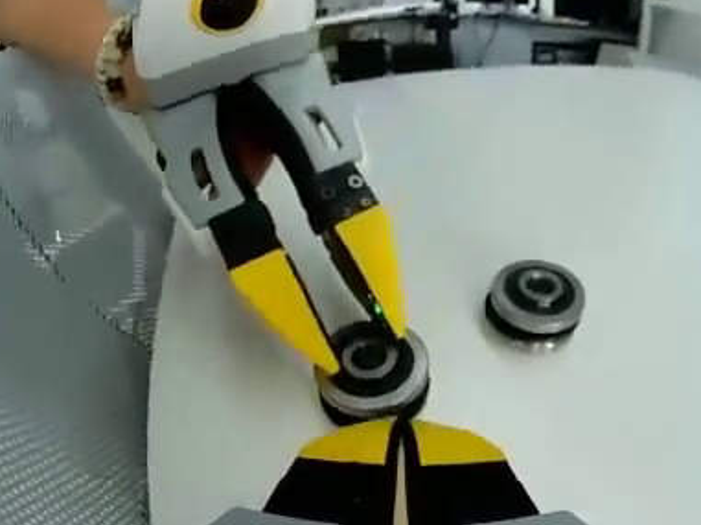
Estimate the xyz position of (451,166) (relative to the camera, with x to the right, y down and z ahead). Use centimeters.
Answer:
(8.0, -7.6, 29.5)

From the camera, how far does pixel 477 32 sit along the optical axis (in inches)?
75.07

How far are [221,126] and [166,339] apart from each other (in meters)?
0.110

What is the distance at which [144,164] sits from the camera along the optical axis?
0.294m

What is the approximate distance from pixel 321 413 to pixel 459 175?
20.7 cm

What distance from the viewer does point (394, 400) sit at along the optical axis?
4.94 inches

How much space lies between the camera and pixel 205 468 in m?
0.129

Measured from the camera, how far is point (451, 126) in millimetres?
368

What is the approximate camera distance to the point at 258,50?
0.447ft

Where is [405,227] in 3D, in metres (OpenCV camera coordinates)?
(0.033, -0.021, 0.234)

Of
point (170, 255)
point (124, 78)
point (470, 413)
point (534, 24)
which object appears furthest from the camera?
point (534, 24)

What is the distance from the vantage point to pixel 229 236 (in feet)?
0.442

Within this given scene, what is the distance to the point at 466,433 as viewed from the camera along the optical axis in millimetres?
92

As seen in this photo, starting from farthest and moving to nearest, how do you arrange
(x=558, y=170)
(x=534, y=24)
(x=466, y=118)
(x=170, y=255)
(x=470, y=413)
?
(x=534, y=24)
(x=466, y=118)
(x=558, y=170)
(x=170, y=255)
(x=470, y=413)

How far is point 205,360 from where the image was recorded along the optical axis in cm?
17.1

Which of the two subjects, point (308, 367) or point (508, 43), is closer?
point (308, 367)

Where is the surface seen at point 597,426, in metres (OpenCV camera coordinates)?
(0.089, 0.065, 0.116)

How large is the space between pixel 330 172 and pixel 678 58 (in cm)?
186.7

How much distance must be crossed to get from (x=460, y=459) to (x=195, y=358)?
135mm

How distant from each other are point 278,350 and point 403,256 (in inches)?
3.38

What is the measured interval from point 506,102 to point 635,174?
0.220 m

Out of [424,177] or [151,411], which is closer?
[151,411]

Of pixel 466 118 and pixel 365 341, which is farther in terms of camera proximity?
pixel 466 118
